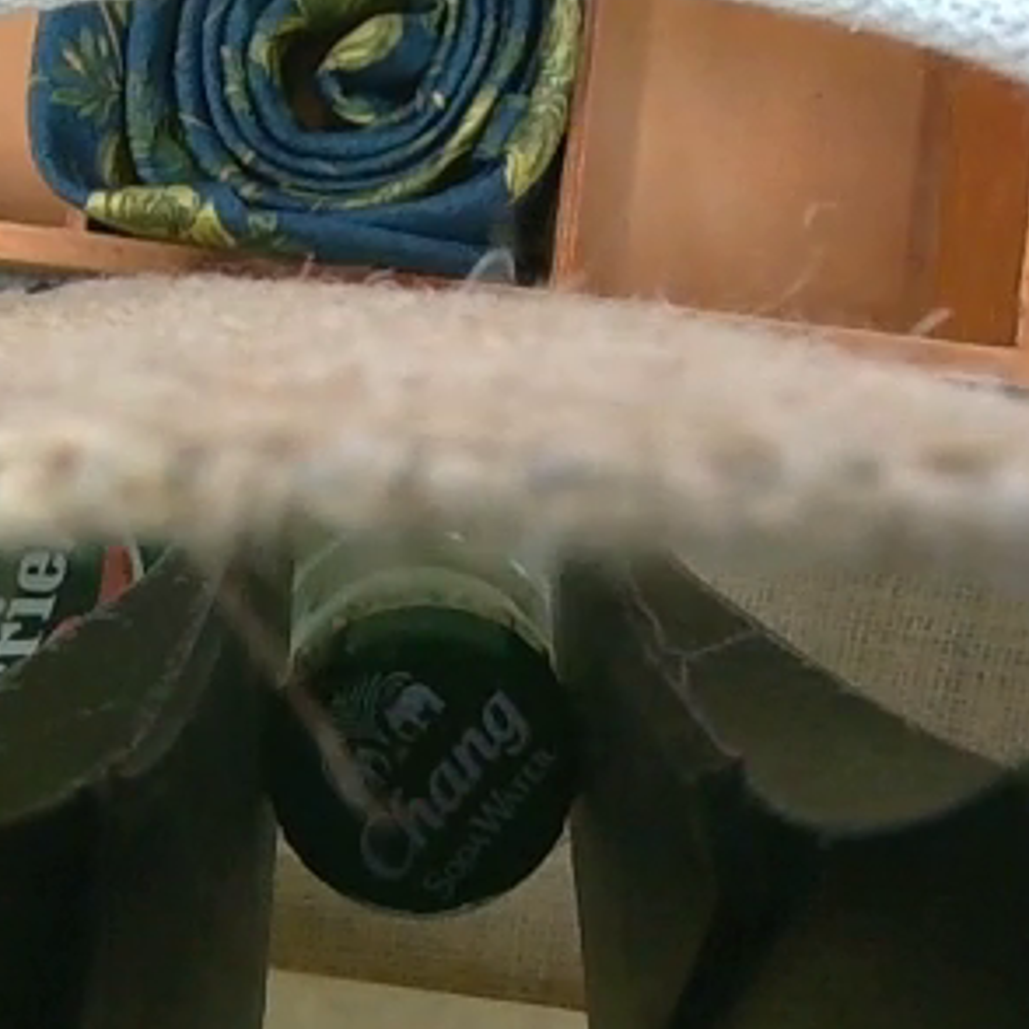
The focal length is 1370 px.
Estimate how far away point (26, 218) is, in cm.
28.0
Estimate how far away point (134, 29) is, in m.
0.23
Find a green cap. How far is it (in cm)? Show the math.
Position in the image: (449, 708)
Edge pixels: (423, 607), (423, 911)
Apparent size = 911 - 607 = 304 px
Physical size ~ 2.5 cm
Depth = focal length * physical size / apparent size = 1370 * 2.5 / 304 = 11.3 cm
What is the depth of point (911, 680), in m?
0.28
